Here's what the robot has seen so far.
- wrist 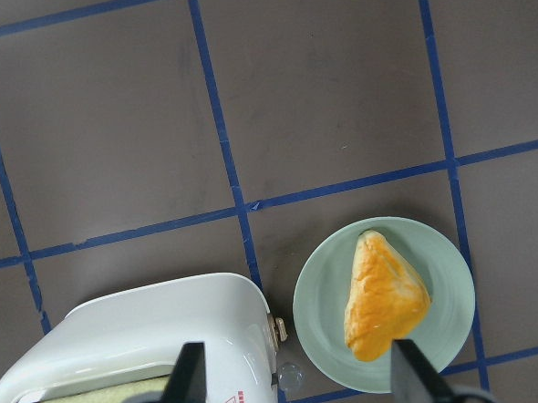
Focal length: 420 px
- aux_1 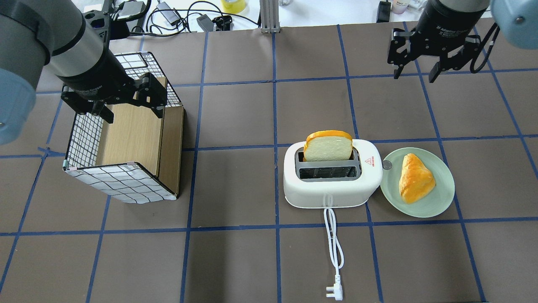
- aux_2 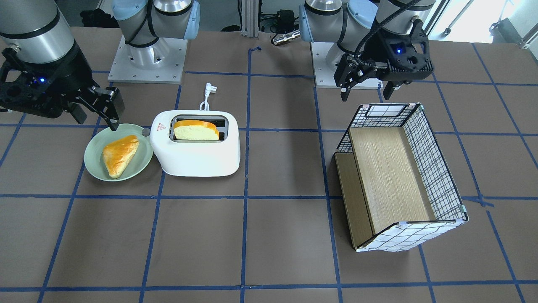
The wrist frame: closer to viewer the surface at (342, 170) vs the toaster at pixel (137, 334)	the toaster at pixel (137, 334)
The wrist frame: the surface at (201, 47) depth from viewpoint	447 mm
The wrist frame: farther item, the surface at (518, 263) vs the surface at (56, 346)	the surface at (518, 263)
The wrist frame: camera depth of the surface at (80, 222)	468 mm
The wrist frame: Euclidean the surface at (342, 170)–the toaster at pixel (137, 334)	268 mm
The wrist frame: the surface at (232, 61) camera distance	450 mm
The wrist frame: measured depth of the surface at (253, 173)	466 mm
